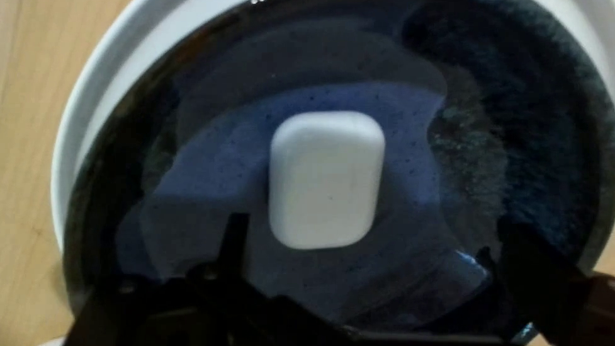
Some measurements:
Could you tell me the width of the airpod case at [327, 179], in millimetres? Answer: 45 millimetres.
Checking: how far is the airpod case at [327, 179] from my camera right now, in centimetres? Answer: 18.2 centimetres.
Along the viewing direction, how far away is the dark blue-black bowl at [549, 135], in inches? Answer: 6.2 inches.
